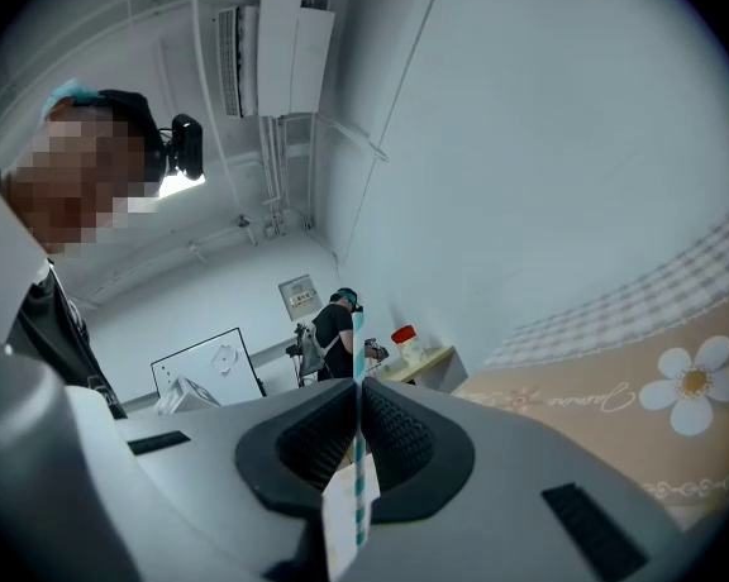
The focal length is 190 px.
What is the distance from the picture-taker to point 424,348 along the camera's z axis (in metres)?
1.631

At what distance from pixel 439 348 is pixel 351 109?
2.058m

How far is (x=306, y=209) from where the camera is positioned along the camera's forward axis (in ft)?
8.693

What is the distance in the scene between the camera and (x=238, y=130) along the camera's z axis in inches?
55.12

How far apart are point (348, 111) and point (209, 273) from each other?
2662 mm

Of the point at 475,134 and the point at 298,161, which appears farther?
the point at 298,161

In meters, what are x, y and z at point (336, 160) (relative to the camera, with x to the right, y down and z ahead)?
(-0.280, -1.306, 1.667)

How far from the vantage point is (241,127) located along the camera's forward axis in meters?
1.384

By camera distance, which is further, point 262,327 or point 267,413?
point 262,327

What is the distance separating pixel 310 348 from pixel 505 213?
1262 mm

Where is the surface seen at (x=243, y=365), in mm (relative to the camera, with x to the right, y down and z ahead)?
(-1206, 750, 1663)

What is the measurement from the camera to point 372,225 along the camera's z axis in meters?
1.618

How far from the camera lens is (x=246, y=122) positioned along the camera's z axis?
1.366 meters

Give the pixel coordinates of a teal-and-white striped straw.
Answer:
(360, 475)

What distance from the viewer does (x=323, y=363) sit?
44.32 inches

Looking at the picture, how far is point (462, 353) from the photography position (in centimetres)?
125.3

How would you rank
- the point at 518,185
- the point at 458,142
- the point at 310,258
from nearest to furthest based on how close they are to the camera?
the point at 518,185 → the point at 458,142 → the point at 310,258

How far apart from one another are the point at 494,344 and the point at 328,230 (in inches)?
93.14
